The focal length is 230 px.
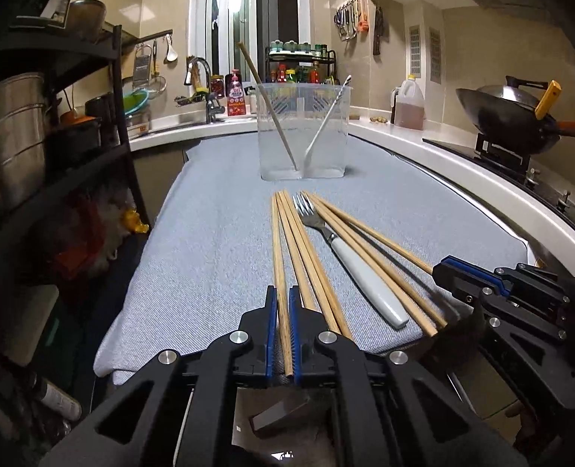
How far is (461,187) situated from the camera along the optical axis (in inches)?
13.09

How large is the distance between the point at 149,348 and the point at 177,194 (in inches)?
10.59

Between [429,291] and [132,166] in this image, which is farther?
[132,166]

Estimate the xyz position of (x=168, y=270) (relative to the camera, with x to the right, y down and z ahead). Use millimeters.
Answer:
(-104, 33, 180)

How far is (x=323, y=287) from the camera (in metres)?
0.165

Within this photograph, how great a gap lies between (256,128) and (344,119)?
0.535 m

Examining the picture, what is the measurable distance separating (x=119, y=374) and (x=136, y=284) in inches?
3.39

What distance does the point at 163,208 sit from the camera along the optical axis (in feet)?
0.970

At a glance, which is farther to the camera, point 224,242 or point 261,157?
point 261,157

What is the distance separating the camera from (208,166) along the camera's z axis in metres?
0.448

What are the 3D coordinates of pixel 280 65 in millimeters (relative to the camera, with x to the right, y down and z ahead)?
(-35, -932, 1033)

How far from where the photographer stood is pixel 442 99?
0.790 meters

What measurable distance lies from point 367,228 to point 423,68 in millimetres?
1056

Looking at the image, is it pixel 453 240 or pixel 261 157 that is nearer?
pixel 453 240

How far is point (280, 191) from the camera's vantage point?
31.5 cm

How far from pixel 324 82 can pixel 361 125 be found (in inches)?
26.22

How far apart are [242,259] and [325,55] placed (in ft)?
4.586

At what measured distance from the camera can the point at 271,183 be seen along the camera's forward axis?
350mm

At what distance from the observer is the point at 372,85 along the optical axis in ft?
2.806

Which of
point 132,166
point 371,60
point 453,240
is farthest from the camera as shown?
point 371,60

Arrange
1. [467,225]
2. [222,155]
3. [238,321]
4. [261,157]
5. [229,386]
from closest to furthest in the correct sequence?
1. [229,386]
2. [238,321]
3. [467,225]
4. [261,157]
5. [222,155]

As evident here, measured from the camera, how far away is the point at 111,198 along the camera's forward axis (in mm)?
734

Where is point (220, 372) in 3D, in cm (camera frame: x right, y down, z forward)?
(-2.1, 4.3, 6.0)
